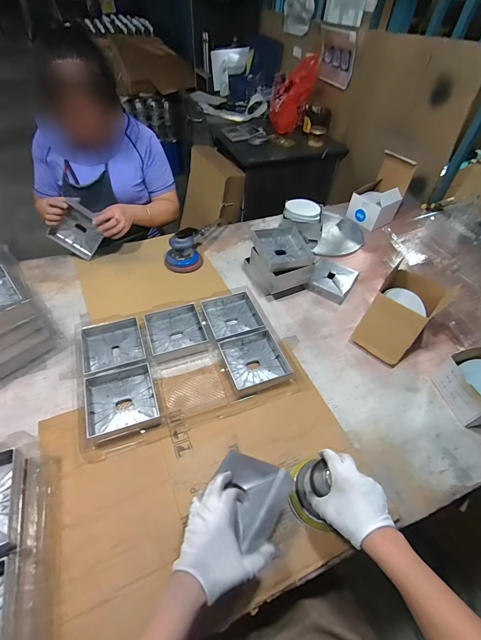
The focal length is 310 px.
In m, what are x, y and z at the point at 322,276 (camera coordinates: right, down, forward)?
(0.254, -0.137, 0.972)

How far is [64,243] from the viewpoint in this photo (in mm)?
981

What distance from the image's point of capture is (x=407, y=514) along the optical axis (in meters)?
0.577

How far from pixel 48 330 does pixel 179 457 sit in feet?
1.424

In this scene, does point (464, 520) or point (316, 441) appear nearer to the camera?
point (316, 441)

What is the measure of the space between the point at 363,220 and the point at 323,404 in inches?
34.23

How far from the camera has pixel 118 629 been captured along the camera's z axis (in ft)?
1.460

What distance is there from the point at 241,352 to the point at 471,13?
1719 millimetres

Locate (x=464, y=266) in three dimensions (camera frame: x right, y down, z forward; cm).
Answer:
(67.9, -16.3, 94.7)

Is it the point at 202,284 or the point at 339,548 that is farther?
the point at 202,284

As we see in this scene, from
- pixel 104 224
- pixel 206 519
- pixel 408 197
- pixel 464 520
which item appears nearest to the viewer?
pixel 206 519

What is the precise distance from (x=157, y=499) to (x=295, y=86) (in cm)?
232.8

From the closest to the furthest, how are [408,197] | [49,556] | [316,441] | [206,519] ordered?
[206,519] < [49,556] < [316,441] < [408,197]

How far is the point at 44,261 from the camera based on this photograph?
102.8 cm

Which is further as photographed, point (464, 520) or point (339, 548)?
point (464, 520)

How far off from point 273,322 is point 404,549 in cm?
55.3

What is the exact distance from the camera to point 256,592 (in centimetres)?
48.7

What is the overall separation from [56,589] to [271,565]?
33.0cm

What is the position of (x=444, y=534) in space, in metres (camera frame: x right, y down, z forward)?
(0.706, 0.743, 1.080)

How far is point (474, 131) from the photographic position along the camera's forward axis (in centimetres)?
124.9

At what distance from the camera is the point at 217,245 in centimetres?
113.7

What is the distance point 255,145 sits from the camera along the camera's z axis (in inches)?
68.93

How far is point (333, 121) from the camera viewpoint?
2.052m
